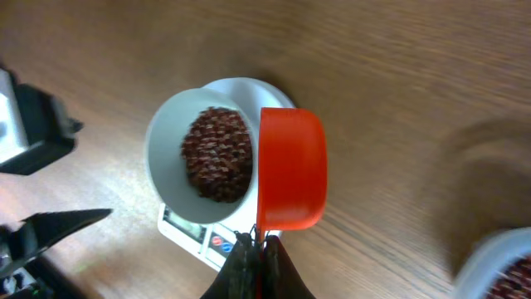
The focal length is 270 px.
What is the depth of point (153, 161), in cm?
26.3
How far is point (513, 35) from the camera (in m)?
0.211
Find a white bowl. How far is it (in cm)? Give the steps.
Location: (197, 208)
Opposite edges: (202, 89), (202, 223)
Size in pixels = 223 − 89 = 134 px
Real size ≈ 12.0 cm
Depth = focal length × real size / size in pixels = 270 × 12.0 / 134 = 24.2 cm
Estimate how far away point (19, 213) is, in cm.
52.0
